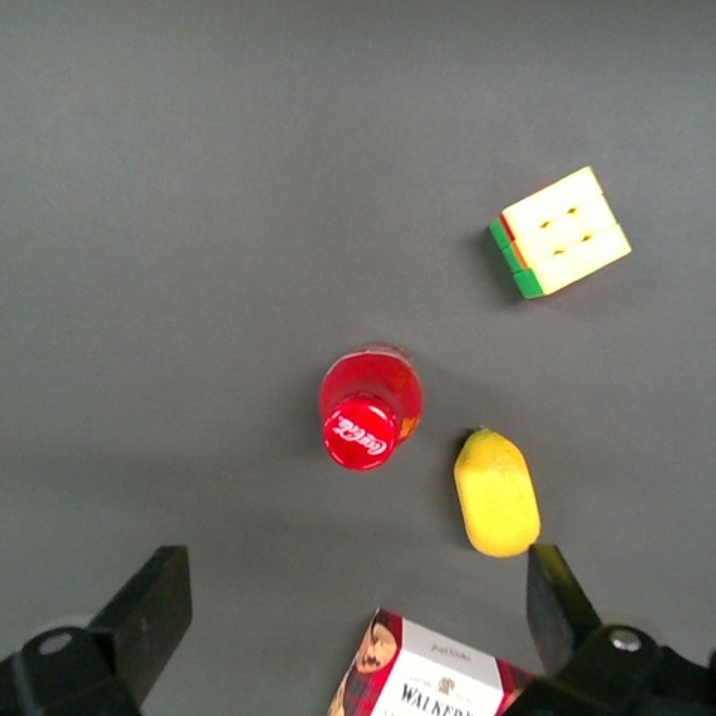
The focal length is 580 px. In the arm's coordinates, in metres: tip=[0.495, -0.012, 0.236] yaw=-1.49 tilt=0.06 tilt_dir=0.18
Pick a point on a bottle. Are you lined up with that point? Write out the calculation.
Bottle: pixel (370, 394)
Where the gripper would land: (379, 412)
Error right in the picture ≈ 0.003 m
Error up in the picture ≈ 0.036 m
Picture right, in the arm's axes = (cos(yaw), sin(yaw)) = (cos(-1.49), sin(-1.49)) = (0.081, -0.997)
Picture up, in the arm's axes = (-sin(yaw), cos(yaw)) = (0.997, 0.081)
Move = error right * picture right + error up * picture up = 0.003 * (0.081, -0.997) + 0.036 * (0.997, 0.081) = (0.036, 0.000) m
Target = tip + move = (0.495, -0.012) + (0.036, 0.000) = (0.531, -0.012) m
Length of the move = sqrt(0.036^2 + 0.000^2) = 0.036 m
Lined up (within 0.02 m)? 0.036 >= 0.02, so no
